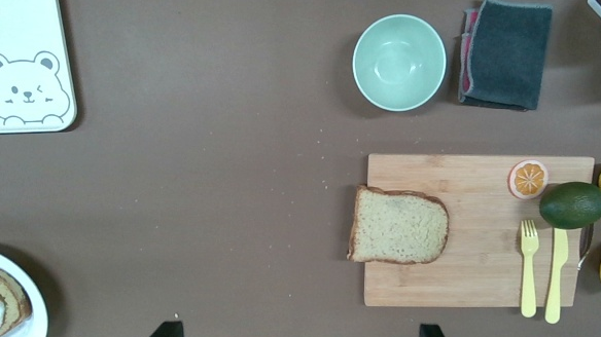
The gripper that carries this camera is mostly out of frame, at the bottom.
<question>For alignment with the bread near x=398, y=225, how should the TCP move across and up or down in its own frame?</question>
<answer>Right 111 mm, down 41 mm</answer>
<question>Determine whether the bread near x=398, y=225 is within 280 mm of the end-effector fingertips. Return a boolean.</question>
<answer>False</answer>
